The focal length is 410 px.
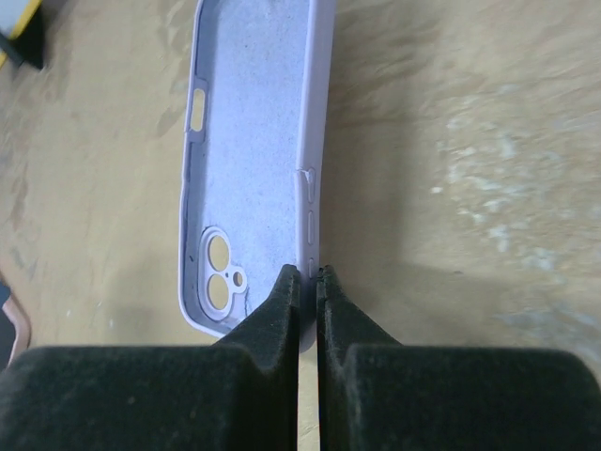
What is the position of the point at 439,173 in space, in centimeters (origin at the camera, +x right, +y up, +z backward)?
(5.2, 1.9, -15.0)

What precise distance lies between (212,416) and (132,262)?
0.271 m

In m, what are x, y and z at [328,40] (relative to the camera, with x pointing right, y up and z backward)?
(0.009, 0.060, -0.133)

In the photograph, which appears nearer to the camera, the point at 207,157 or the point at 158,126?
the point at 207,157

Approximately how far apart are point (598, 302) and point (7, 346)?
1.550ft

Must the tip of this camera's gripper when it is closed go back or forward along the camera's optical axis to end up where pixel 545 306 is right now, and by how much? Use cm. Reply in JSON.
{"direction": "back", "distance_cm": 2.3}

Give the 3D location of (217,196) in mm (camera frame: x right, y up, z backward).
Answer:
(-36, 13, -181)

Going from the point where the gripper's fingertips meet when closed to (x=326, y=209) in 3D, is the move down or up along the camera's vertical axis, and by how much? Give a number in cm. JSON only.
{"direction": "up", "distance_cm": 2.4}

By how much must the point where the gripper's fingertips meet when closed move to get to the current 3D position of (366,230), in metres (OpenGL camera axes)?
(0.024, 0.015, -0.019)

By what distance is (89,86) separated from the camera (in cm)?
32.5

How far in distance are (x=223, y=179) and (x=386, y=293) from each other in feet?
0.275

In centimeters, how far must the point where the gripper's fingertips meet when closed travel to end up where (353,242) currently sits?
3.1

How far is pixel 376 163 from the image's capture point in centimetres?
16.6

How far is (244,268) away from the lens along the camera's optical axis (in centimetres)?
17.1

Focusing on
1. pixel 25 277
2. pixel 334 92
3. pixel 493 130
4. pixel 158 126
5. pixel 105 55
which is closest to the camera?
pixel 493 130

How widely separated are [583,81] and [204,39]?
0.148 meters

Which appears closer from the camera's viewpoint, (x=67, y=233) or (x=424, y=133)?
(x=424, y=133)

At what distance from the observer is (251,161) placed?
0.167 meters

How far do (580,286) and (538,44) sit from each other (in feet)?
0.258

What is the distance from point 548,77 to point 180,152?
194 millimetres

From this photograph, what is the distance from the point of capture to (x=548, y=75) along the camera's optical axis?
5.04 inches

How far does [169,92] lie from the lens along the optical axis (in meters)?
0.258

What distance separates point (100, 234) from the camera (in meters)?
0.308

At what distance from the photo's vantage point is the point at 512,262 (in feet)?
0.437

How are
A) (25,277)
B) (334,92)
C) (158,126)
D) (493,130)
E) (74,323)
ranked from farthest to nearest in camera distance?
(25,277)
(74,323)
(158,126)
(334,92)
(493,130)

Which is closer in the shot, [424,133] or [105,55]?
[424,133]

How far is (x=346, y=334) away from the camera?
0.272 feet
